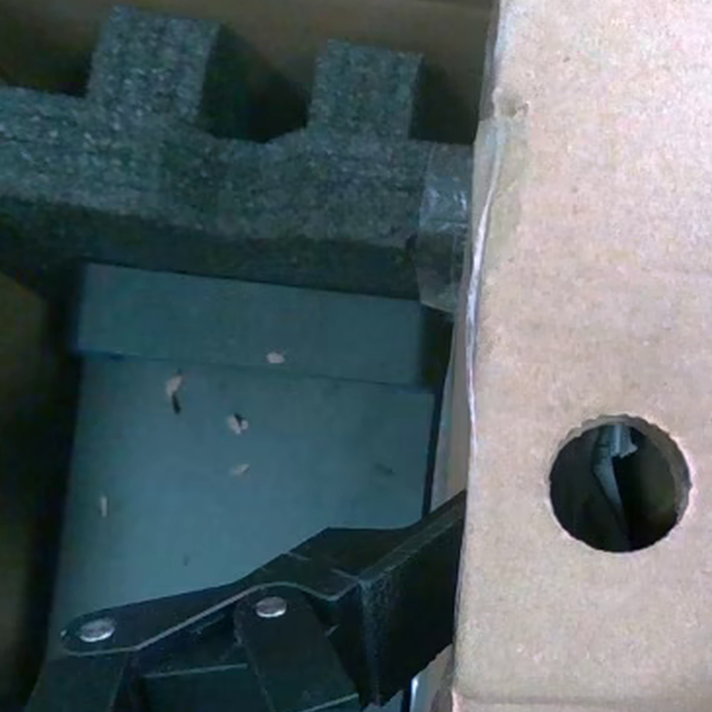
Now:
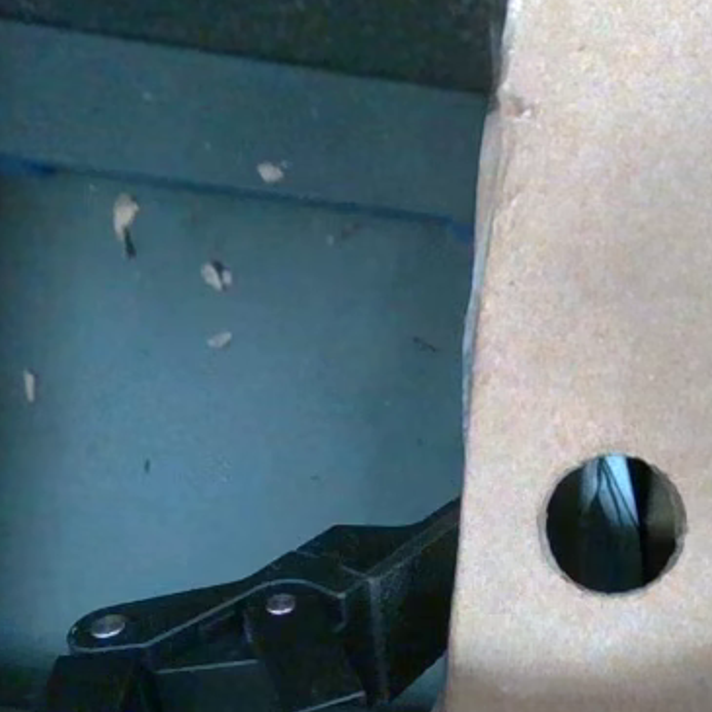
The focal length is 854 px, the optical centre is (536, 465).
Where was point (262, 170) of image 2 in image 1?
[270, 356]
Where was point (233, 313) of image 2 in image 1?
[249, 449]
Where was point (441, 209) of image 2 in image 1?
[393, 378]
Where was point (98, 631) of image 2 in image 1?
on the gripper
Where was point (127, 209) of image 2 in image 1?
[175, 380]
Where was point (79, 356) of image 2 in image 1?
[139, 483]
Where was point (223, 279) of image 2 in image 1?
[242, 426]
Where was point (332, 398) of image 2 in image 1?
[319, 509]
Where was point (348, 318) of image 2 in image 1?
[330, 452]
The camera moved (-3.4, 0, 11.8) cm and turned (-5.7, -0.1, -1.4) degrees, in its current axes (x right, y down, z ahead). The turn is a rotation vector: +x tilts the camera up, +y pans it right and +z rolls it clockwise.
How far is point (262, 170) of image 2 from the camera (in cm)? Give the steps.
Same point in image 1: (270, 356)
Lens distortion: small
Corrected for the turn = (270, 356) rotated by (5.7, 0.1, 1.4) degrees = (271, 262)
Shift in y = 262 − 170 = 92 px
Pixels from centre = 262 − 465 = -203 px
Depth = (focal length × move down − pixels from centre × move ahead) ÷ shift = (854 × 0 − (-203) × 11.8) ÷ 92 = (0 − (-2395.4)) ÷ 92 = 2395.4 ÷ 92 = 26.0 cm
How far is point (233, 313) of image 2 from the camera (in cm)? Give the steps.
Same point in image 1: (249, 449)
Lens distortion: small
Corrected for the turn = (249, 449) rotated by (5.7, 0.1, 1.4) degrees = (250, 357)
Shift in y = 357 − 313 = 44 px
Pixels from centre = 357 − 465 = -108 px
Depth = (focal length × move down − pixels from centre × move ahead) ÷ shift = (854 × 0 − (-108) × 11.8) ÷ 44 = (0 − (-1274.4)) ÷ 44 = 1274.4 ÷ 44 = 29.0 cm
